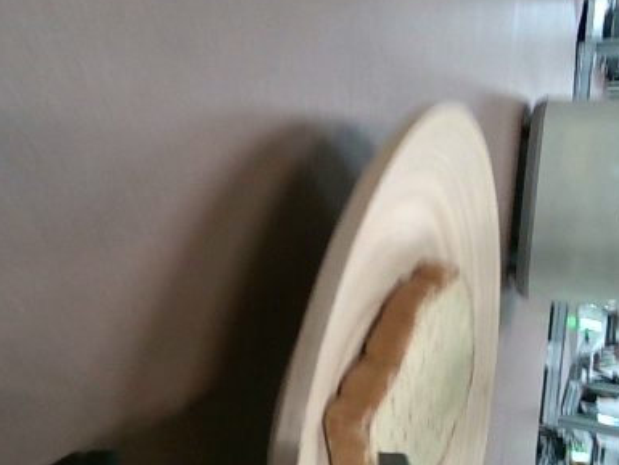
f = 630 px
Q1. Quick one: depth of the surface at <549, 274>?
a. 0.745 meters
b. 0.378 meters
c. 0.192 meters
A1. a. 0.745 meters

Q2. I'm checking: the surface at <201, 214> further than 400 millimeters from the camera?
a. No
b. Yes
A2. a. No

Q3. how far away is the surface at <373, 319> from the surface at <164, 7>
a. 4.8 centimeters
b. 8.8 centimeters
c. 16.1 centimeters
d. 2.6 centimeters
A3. c. 16.1 centimeters

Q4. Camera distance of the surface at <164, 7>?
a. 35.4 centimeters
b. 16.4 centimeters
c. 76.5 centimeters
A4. b. 16.4 centimeters

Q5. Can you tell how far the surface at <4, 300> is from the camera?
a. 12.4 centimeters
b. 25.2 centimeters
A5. a. 12.4 centimeters

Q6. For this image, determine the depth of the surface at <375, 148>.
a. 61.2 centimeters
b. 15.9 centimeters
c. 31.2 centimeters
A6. c. 31.2 centimeters

